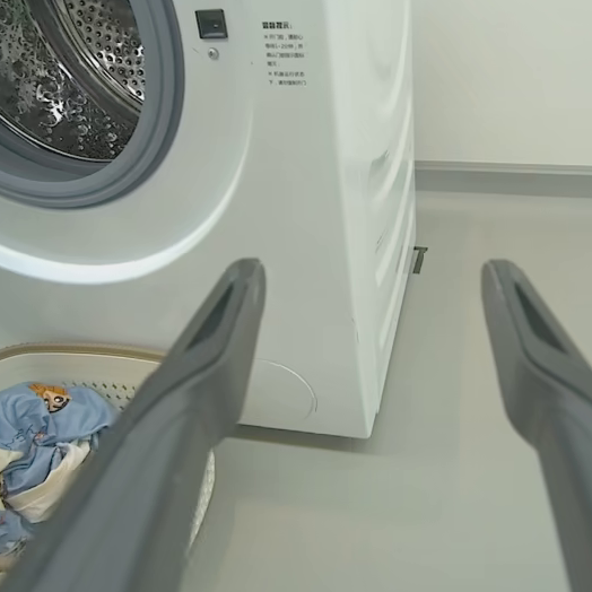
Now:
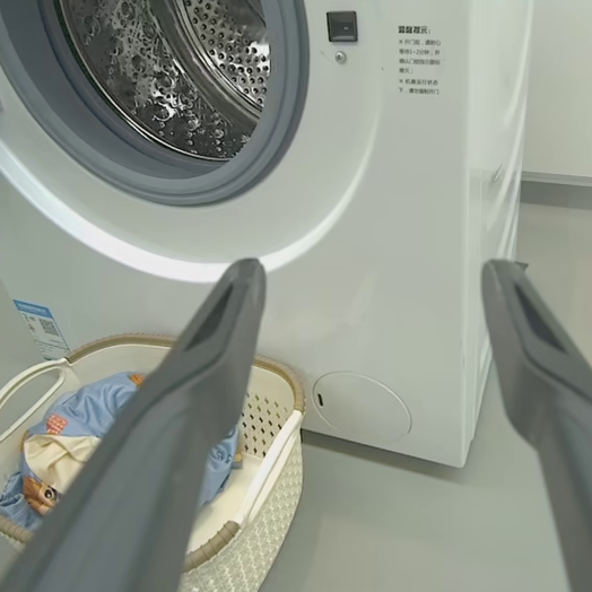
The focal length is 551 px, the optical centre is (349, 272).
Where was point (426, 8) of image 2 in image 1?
[287, 5]
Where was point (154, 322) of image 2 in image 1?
[51, 329]
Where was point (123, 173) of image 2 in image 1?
[6, 178]
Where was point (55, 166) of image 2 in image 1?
out of view
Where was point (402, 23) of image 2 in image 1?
[265, 19]
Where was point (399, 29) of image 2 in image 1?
[263, 25]
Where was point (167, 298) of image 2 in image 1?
[64, 304]
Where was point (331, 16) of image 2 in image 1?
[200, 14]
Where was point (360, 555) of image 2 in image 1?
[277, 533]
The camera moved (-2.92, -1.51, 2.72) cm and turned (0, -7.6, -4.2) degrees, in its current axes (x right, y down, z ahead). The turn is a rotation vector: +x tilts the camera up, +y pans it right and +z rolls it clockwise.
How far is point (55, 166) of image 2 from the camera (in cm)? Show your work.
Same point in image 1: out of view, so can't triangulate
Depth by eye ≈ 57.7 cm
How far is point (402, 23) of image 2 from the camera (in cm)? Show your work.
Same point in image 1: (265, 19)
Lens distortion: small
With the camera's turn undone = (265, 19) rotated by (0, 7.6, 4.2) degrees = (357, 19)
Disparity in x = 357 - 402 = -45 px
Pixels from centre = 357 - 349 = 8 px
Depth = (focal length × move right - pixels from centre × move ahead) / disparity = (551 × (-2.92) - 8 × 2.72) / (-45) = (-1608.92 - 21.76) / (-45) = -1630.68 / (-45) = 36.2 cm
